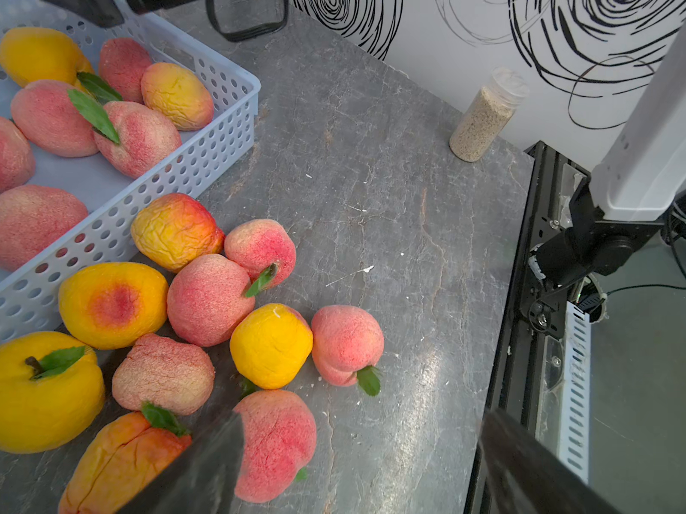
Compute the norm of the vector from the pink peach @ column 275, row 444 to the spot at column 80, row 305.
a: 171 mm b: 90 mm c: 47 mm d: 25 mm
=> a: 171 mm
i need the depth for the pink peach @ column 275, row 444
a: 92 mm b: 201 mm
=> b: 201 mm
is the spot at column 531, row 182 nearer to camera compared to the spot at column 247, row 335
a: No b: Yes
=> a: No
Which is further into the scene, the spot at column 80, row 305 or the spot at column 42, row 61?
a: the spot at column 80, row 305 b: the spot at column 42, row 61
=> b: the spot at column 42, row 61
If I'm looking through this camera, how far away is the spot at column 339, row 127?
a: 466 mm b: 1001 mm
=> a: 466 mm
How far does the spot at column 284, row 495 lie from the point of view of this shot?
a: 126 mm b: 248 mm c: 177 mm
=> b: 248 mm
